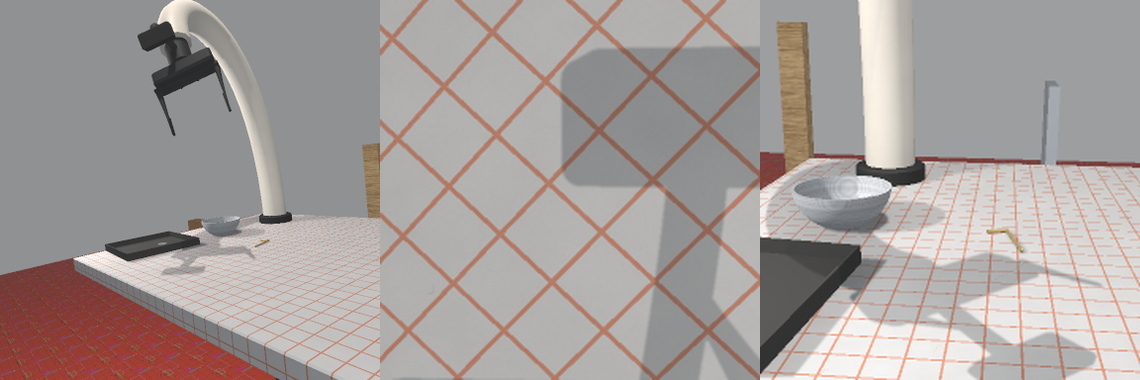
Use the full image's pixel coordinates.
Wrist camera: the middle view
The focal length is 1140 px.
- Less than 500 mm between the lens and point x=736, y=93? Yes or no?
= yes
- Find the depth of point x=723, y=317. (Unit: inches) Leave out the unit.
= 14.8
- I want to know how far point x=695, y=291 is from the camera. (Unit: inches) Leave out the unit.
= 14.8
